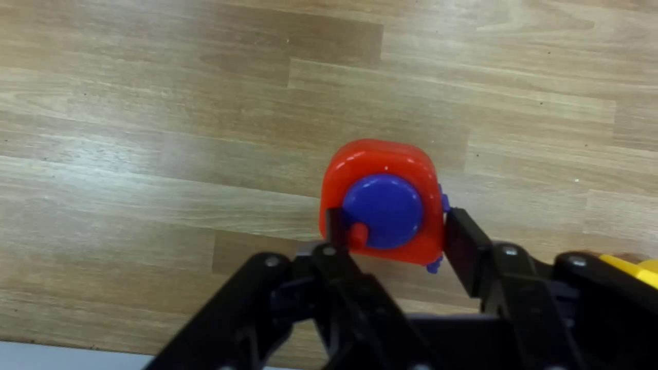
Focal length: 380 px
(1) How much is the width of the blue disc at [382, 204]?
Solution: 34 mm.
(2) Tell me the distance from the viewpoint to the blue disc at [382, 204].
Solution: 161 mm.
